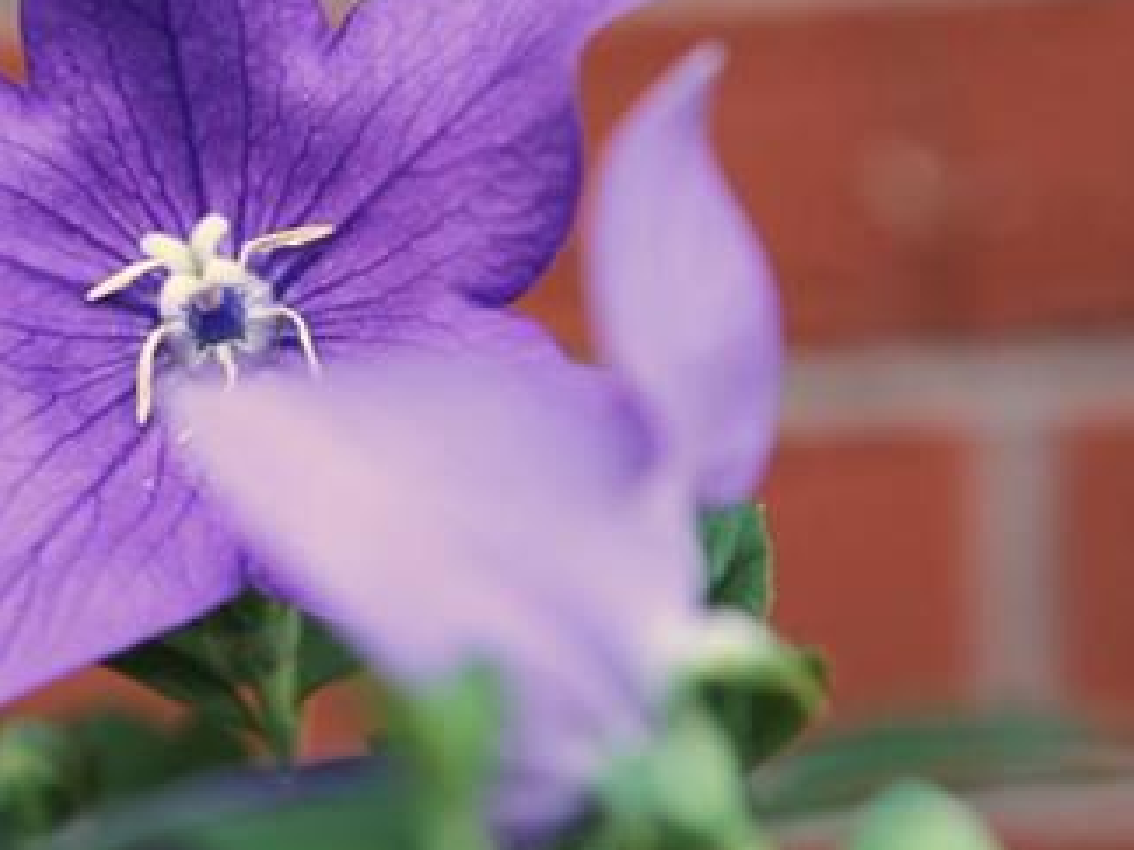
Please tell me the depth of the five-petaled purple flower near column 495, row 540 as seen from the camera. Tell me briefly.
Looks like 29.4 centimeters.

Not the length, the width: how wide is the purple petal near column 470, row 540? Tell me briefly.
Somewhere near 2.2 centimeters.

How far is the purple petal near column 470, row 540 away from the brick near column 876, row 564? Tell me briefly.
Around 66.3 centimeters, point to point.

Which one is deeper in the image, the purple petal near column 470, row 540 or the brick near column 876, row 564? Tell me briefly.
The brick, by depth.

